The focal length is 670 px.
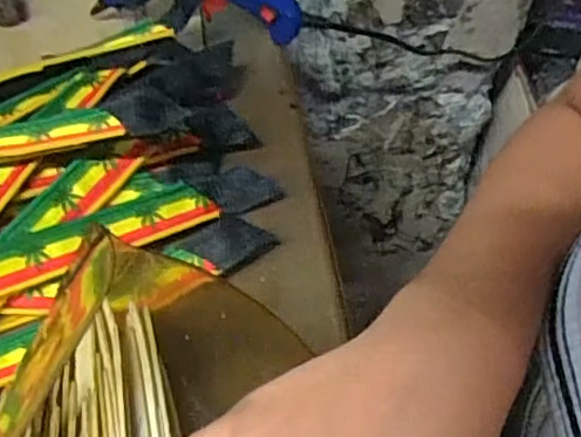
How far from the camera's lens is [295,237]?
388mm

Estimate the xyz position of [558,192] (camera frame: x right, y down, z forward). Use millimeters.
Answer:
(117, -11, 292)

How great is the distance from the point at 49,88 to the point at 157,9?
9.8cm

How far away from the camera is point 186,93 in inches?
16.74

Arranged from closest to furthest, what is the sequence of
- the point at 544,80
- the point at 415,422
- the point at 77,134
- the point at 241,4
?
the point at 415,422, the point at 77,134, the point at 241,4, the point at 544,80

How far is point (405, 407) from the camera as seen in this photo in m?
0.193

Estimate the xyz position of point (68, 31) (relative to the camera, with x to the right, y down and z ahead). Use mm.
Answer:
(-157, -131, 500)

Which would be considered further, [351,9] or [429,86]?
[429,86]

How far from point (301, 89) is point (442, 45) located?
127mm

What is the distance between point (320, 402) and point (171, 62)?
0.941 feet

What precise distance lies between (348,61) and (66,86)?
0.245m

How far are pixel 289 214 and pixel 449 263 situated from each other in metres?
0.170

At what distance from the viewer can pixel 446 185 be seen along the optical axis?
0.748m

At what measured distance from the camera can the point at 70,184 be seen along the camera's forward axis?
0.382 metres

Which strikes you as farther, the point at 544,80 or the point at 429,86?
the point at 544,80

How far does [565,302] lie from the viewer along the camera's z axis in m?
0.236

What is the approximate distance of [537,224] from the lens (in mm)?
269

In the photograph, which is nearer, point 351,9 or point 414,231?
point 351,9

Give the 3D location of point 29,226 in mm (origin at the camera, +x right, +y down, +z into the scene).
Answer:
(-140, 5, 367)

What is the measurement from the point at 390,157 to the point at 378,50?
0.145 m

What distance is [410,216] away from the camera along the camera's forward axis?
78.2 centimetres

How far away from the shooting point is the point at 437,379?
198 mm

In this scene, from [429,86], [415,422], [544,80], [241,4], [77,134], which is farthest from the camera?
[544,80]
